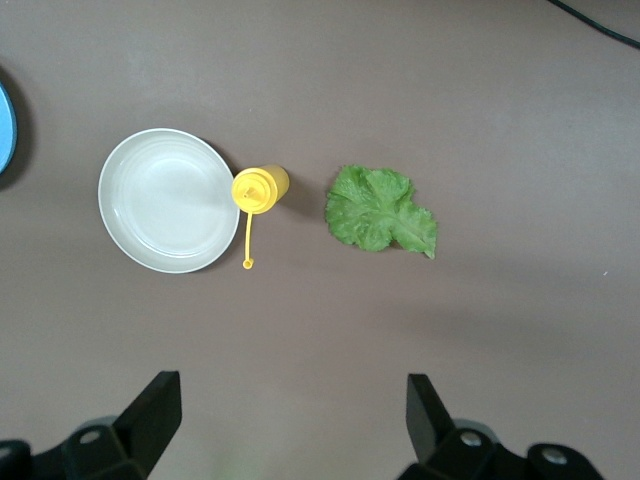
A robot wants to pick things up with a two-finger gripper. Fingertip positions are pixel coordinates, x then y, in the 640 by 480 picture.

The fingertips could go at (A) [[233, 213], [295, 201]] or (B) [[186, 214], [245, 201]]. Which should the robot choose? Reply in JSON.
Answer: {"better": "A", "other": "finger_hits_object"}

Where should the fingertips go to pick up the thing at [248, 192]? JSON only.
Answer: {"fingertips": [[222, 198], [298, 192]]}

